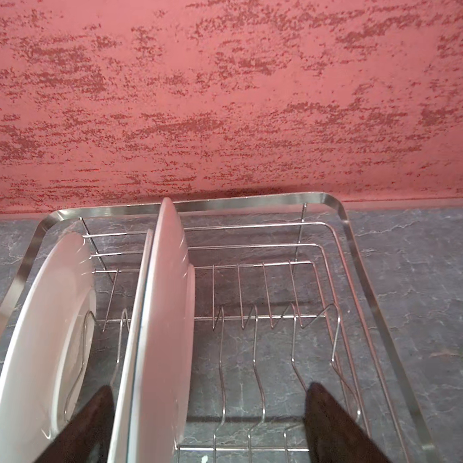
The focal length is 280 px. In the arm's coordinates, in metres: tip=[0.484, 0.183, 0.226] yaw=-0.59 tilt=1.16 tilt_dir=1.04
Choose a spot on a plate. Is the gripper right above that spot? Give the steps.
Plate: pixel (49, 347)
Where the gripper would land: (235, 457)
Gap right in the picture ≈ -0.100 m
Gap up in the picture ≈ 0.042 m
Picture right, in the arm's axes = (cos(yaw), sin(yaw)) = (cos(-0.59), sin(-0.59)) = (0.831, -0.556)
Picture up, in the arm's axes = (-sin(yaw), cos(yaw)) = (0.556, 0.831)
Move = gap right × picture right + gap up × picture up = -0.100 × (0.831, -0.556) + 0.042 × (0.556, 0.831) = (-0.060, 0.091) m
Target = tip + move = (0.484, 0.183) + (-0.060, 0.091) = (0.424, 0.274) m
Distance to move = √((-0.060)² + 0.091²) = 0.109 m
Lined up (within 0.02 m)? 0.109 ≥ 0.02, so no
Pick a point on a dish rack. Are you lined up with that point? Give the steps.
Dish rack: pixel (284, 329)
Where the gripper would land: (235, 457)
Gap right in the picture ≈ 0.064 m
Gap up in the picture ≈ 0.108 m
Picture right, in the arm's axes = (cos(yaw), sin(yaw)) = (cos(-0.59), sin(-0.59)) = (0.831, -0.556)
Picture up, in the arm's axes = (-sin(yaw), cos(yaw)) = (0.556, 0.831)
Move = gap right × picture right + gap up × picture up = 0.064 × (0.831, -0.556) + 0.108 × (0.556, 0.831) = (0.113, 0.054) m
Target = tip + move = (0.484, 0.183) + (0.113, 0.054) = (0.597, 0.237) m
Distance to move = √(0.113² + 0.054²) = 0.125 m
Lined up (within 0.02 m)? 0.125 ≥ 0.02, so no
